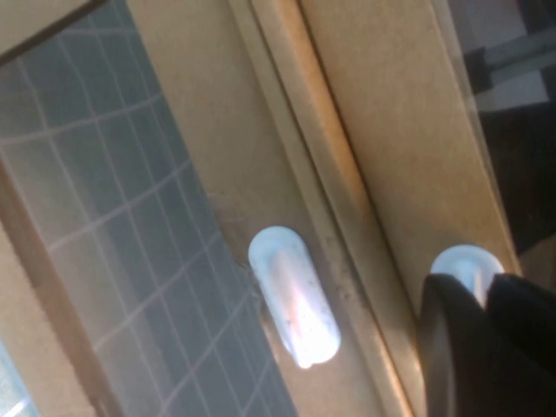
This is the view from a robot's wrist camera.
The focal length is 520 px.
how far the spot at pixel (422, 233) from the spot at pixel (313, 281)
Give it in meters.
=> 0.027 meters
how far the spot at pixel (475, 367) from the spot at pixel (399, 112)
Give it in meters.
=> 0.056 meters
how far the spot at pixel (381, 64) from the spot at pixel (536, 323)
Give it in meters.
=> 0.058 meters
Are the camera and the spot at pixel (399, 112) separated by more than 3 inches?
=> yes
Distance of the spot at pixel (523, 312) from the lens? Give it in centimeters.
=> 9.7 centimeters
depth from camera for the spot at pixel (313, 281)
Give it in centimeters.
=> 12.3 centimeters
